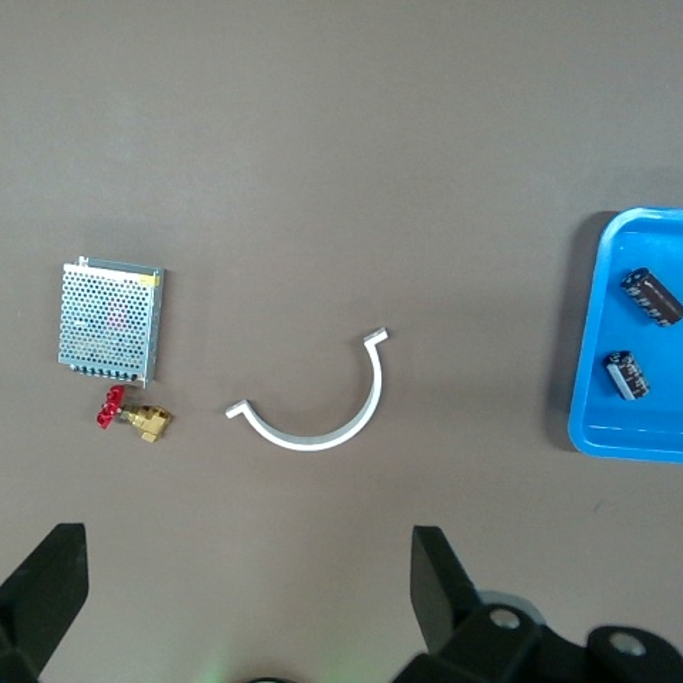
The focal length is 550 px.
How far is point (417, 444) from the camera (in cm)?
63.4
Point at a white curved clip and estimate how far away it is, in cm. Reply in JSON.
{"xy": [337, 437], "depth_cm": 61.6}
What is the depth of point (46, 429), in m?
0.66
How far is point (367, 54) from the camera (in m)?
0.56
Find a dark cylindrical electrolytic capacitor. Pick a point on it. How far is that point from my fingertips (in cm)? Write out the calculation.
Where the fingertips would meet: pixel (248, 556), depth ~ 16.4 cm
Dark cylindrical electrolytic capacitor: pixel (643, 288), depth ~ 55.6 cm
Forward = object depth - fingertip depth = 55.6 - 16.4 = 39.2 cm
Right of the fingertips ~ 37.7 cm
Down from the fingertips ~ -12.3 cm
Distance = sqrt(forward**2 + right**2 + down**2) = sqrt(39.2**2 + 37.7**2 + (-12.3)**2) = 55.8 cm
